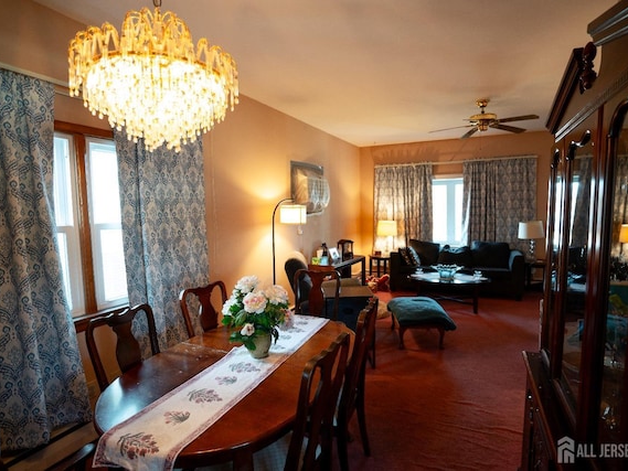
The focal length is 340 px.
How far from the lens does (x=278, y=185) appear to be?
439 cm

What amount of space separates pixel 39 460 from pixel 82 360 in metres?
0.57

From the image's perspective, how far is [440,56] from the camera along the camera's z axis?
2.80 metres

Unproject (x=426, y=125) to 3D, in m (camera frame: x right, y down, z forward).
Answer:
(1.74, -1.70, 5.17)

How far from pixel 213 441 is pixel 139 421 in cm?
33

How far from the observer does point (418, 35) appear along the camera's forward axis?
2.45m

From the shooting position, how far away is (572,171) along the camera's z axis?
44.4 inches

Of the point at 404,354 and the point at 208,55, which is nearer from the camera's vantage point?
the point at 208,55

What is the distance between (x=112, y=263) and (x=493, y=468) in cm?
288

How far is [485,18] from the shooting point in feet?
7.31

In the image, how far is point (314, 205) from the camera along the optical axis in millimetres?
4915

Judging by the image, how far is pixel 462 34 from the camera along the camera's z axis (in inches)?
96.3

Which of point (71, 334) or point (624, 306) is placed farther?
point (71, 334)

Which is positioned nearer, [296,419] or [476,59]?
[296,419]

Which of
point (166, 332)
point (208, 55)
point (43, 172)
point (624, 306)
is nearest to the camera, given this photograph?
point (624, 306)

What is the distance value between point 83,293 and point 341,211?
4562 mm

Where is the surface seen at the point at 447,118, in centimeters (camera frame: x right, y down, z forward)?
(190, -166, 476)

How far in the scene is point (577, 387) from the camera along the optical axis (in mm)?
941

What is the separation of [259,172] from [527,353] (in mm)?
3221

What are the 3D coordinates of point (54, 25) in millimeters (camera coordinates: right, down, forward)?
(-1629, -1320, 2166)

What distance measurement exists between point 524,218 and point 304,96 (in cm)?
445

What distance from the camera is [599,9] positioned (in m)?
2.10

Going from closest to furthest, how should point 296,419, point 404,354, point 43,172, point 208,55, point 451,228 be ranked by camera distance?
point 296,419
point 208,55
point 43,172
point 404,354
point 451,228
